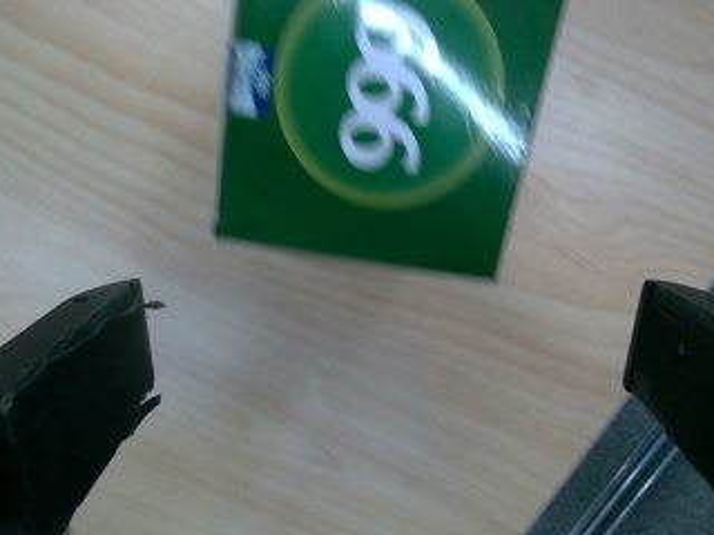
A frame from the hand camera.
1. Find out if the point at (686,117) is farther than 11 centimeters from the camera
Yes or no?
yes
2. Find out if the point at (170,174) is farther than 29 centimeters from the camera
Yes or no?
no
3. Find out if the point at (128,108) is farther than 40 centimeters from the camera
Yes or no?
no
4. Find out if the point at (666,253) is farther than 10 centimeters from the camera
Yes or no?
yes
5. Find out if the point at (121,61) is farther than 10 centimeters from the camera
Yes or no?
yes
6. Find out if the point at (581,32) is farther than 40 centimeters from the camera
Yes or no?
no
